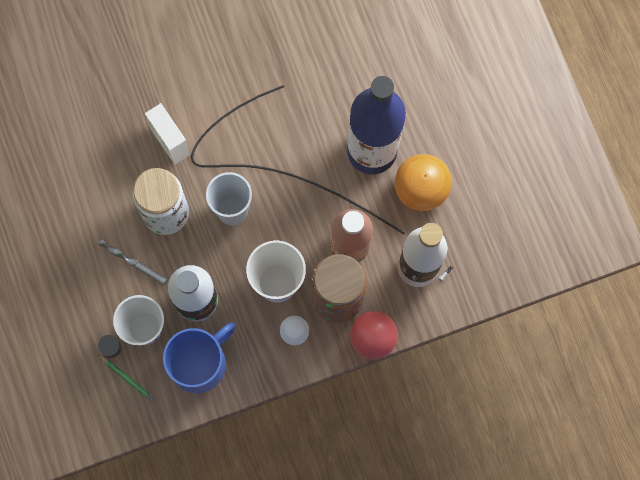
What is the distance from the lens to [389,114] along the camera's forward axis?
1.87 metres

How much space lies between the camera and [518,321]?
2.75m

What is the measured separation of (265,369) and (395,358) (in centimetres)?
74.3

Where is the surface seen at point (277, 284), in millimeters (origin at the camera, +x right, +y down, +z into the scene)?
(-62, 65, 2051)

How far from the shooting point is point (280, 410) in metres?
2.71

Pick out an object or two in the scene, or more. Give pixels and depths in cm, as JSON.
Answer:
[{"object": "pencil", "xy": [127, 379], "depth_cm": 201.7}, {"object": "bottle", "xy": [422, 255], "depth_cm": 189.2}]

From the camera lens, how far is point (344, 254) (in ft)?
6.56

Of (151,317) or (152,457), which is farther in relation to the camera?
(152,457)

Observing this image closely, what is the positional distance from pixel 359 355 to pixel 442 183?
10.93 inches

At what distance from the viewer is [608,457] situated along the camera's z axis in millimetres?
2697

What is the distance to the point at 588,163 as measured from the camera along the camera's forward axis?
2.10 meters

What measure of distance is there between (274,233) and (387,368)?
2.416ft

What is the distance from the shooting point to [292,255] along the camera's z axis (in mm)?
1989

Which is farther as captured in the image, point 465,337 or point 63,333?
point 465,337

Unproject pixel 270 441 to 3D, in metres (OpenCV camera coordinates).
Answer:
(-0.096, 0.390, 2.699)

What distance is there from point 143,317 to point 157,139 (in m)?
0.27

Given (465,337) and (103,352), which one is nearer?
(103,352)

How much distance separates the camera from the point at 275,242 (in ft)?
6.43
